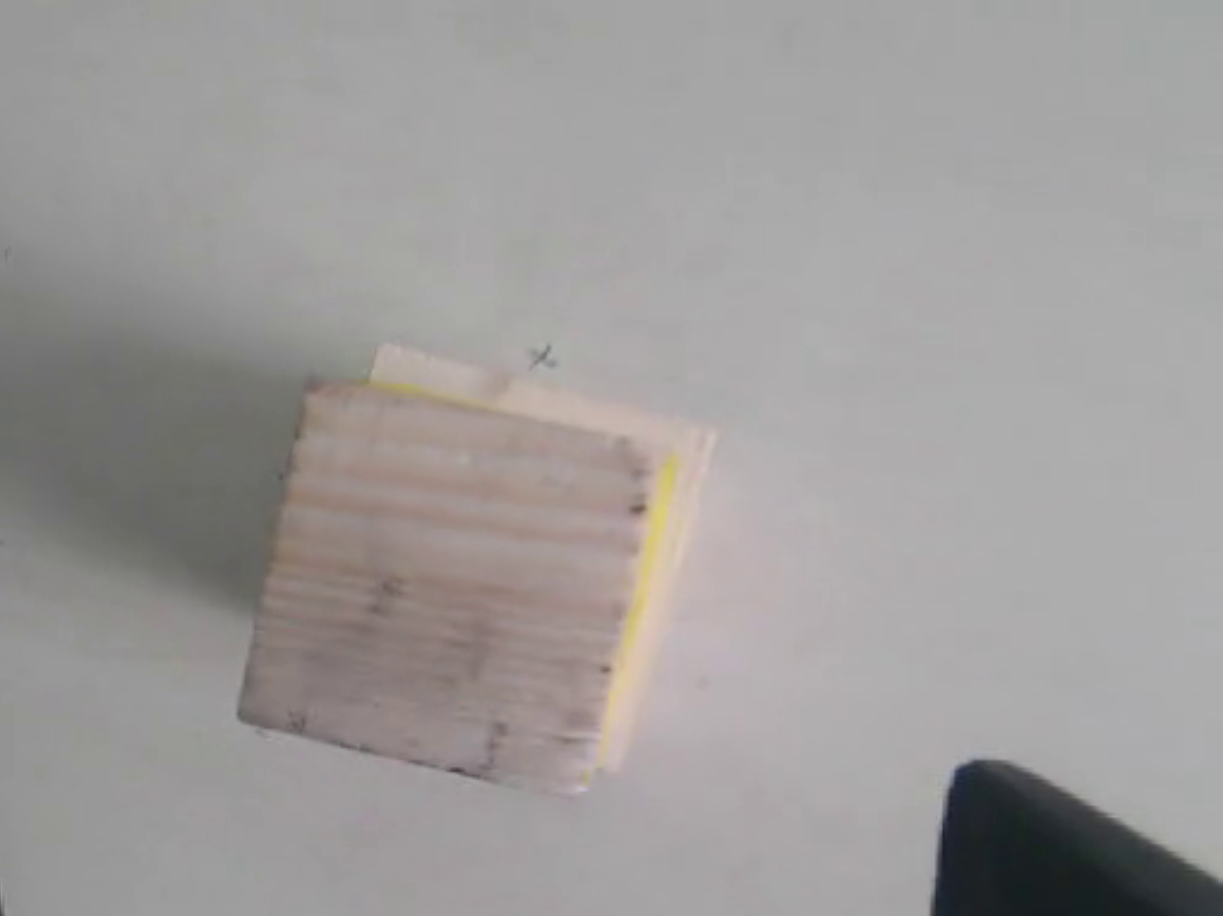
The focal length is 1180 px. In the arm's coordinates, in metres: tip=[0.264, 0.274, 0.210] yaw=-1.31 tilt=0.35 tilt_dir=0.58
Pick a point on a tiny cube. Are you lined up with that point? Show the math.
Tiny cube: at (485, 528)
Where the gripper would land: (492, 769)
Gap right in the image ≈ -0.001 m
Gap up in the image ≈ 0.033 m
Image right, in the arm's axes = (cos(yaw), sin(yaw)) = (cos(-1.31), sin(-1.31)) = (0.258, -0.966)
Image up, in the arm's axes = (-sin(yaw), cos(yaw)) = (0.966, 0.258)
Move = gap right × image right + gap up × image up = -0.001 × (0.258, -0.966) + 0.033 × (0.966, 0.258) = (0.032, 0.009) m
Target = tip + move = (0.264, 0.274) + (0.032, 0.009) = (0.296, 0.283) m
Length of the move = √(0.032² + 0.009²) = 0.033 m
Lined up (within 0.02 m)? 0.033 ≥ 0.02, so no
